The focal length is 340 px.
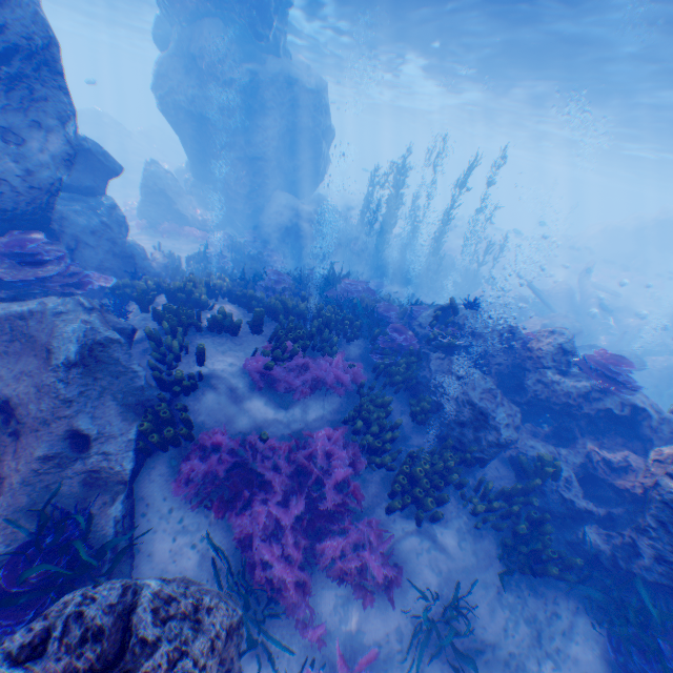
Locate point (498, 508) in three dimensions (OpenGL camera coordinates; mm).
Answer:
(3302, -3495, -6840)

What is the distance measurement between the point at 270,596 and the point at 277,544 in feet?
2.61

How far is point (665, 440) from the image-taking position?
734 centimetres

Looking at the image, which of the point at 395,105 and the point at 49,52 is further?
the point at 395,105

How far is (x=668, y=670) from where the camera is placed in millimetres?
4676

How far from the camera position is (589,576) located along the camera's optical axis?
20.0 feet

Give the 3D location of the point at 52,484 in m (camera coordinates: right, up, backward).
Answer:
(-4.25, -2.21, -5.02)

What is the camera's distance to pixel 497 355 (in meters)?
9.34

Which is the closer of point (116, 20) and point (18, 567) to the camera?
point (18, 567)

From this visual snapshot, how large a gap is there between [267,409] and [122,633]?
4510 mm

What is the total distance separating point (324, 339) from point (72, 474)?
5.66 metres

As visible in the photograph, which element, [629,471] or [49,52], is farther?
[49,52]

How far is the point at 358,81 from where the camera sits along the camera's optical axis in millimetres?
32750

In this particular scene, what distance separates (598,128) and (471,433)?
109 ft

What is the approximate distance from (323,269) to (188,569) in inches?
622

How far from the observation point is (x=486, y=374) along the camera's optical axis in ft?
27.9

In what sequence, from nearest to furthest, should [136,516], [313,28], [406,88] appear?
[136,516], [313,28], [406,88]

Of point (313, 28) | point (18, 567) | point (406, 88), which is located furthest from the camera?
point (406, 88)

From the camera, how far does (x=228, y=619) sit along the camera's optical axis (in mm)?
3289

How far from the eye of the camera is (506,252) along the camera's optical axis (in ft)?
122

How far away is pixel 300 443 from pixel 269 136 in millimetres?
18284

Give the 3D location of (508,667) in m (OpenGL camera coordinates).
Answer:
(2.78, -5.36, -5.45)

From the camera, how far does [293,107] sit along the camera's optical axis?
63.3 ft
